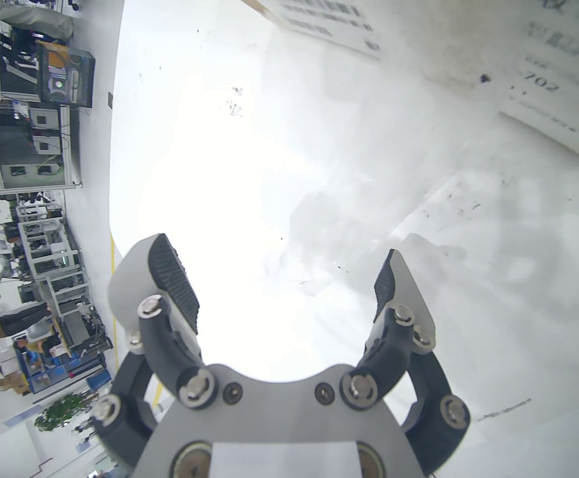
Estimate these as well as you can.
### Which object lies further away from the lens, the surface at (173, 64) or the surface at (251, 159)?
The surface at (173, 64) is farther.

### I want to know how far the surface at (387, 340) is from the surface at (251, 159). No need to be exact.
Somewhere around 172mm.

### How long would a straight line from the surface at (72, 184) to the surface at (75, 427) be? No need to be exact.
roughly 5498mm

### Give me the depth of the surface at (75, 427). No need to be exact.
It's about 4244mm away.

### distance the surface at (173, 64) and the surface at (252, 279)
No need to be exact.
The distance is about 249mm.

### Which is nearer in depth, the surface at (347, 97) or the surface at (72, 184)?
It looks like the surface at (347, 97) is nearer.

### Out of the surface at (252, 279) and the surface at (387, 340), which is closer in?
Closer: the surface at (387, 340)

